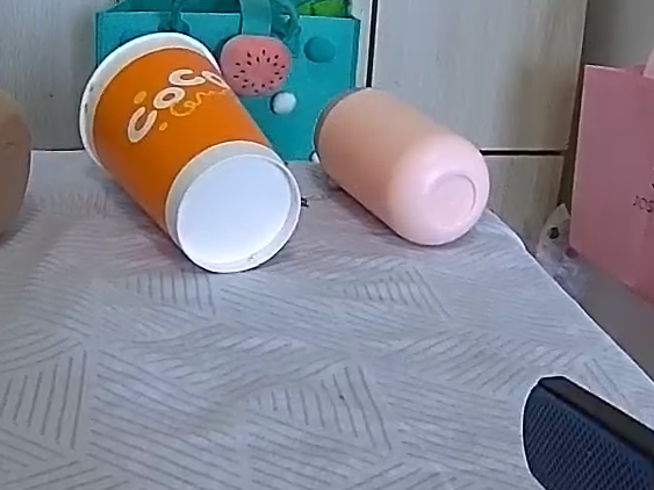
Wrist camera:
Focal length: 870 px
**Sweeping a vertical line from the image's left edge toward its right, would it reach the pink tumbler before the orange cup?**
no

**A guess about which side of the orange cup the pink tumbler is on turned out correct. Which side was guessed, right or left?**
right

